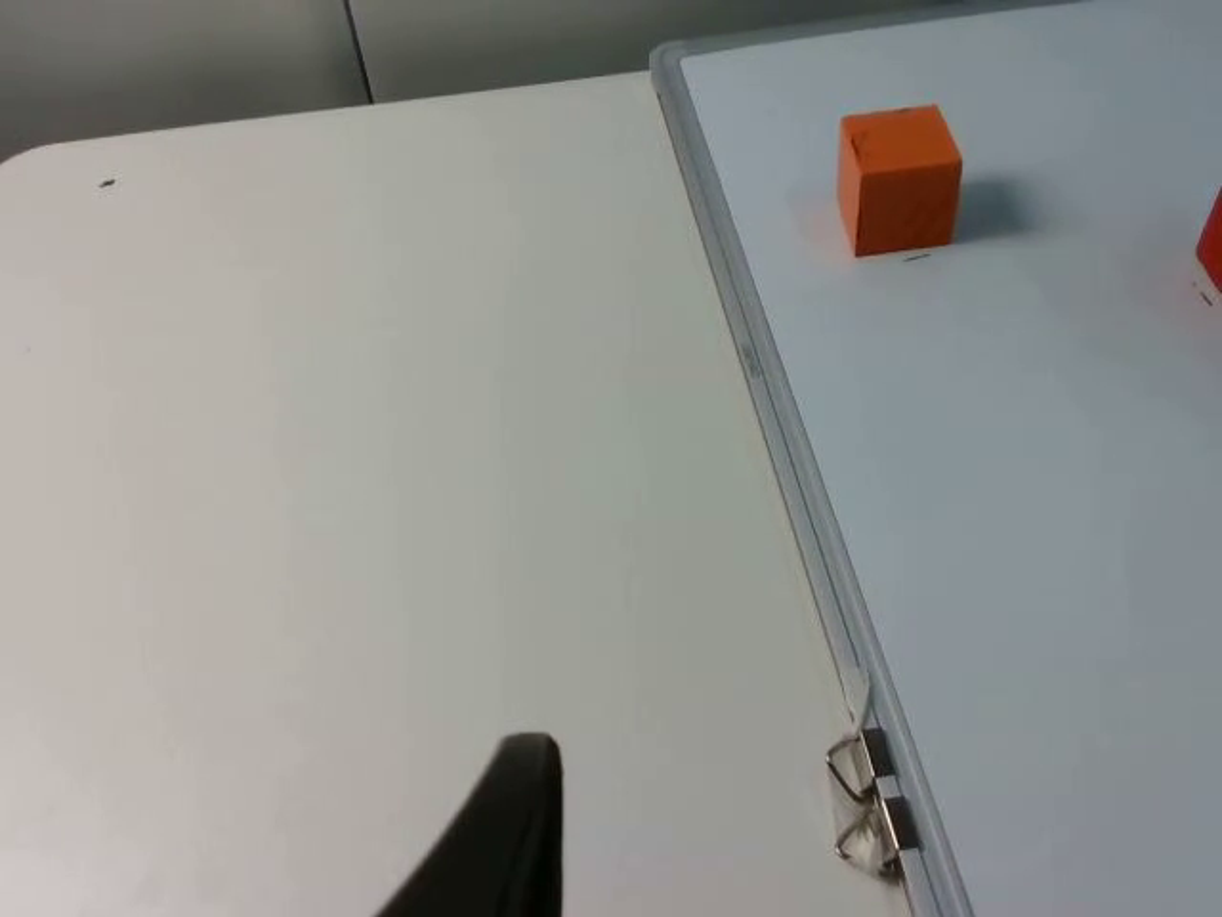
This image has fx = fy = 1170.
* **required jaw opening for the orange cube @ (902, 163) (cm):** 6.0
